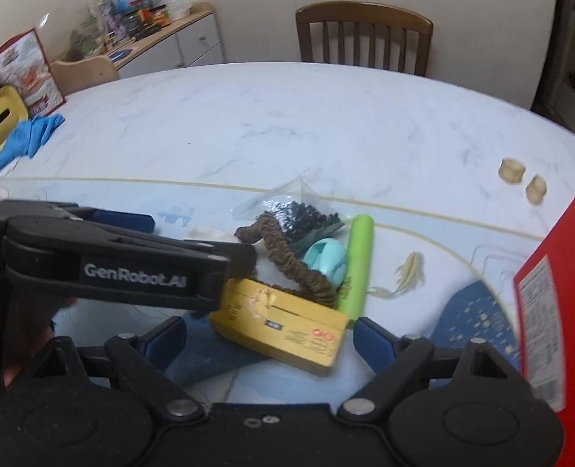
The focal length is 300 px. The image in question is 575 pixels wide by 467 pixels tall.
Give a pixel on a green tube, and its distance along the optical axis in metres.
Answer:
(357, 264), 0.186 metres

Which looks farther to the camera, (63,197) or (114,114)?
(114,114)

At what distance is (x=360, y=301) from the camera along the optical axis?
174 mm

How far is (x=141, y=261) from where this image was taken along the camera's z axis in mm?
99

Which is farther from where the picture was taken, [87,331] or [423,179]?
[423,179]

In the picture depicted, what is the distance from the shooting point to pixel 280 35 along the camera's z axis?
95.0cm

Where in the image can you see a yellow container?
(4, 109)

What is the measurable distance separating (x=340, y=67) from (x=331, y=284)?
38.7 centimetres

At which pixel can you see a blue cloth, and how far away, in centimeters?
[24,139], 38.0 centimeters

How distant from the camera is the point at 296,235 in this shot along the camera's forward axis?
19.4 centimetres

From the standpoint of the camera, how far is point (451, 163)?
0.875 ft

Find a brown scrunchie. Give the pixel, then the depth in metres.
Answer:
(294, 264), 0.165 metres

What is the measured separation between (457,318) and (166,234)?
0.757ft

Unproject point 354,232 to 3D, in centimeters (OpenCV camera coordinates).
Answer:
(4.6, -0.1, 20.5)

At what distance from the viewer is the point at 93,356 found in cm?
7.0

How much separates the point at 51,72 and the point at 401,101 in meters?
0.713

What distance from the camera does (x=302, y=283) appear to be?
166 millimetres

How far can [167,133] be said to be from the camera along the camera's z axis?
1.105 ft

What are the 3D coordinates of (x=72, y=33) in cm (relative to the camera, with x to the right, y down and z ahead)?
(-62.4, -61.7, 56.8)

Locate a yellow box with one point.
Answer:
[284,333]

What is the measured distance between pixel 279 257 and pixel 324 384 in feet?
0.259

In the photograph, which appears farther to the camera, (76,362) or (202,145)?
(202,145)
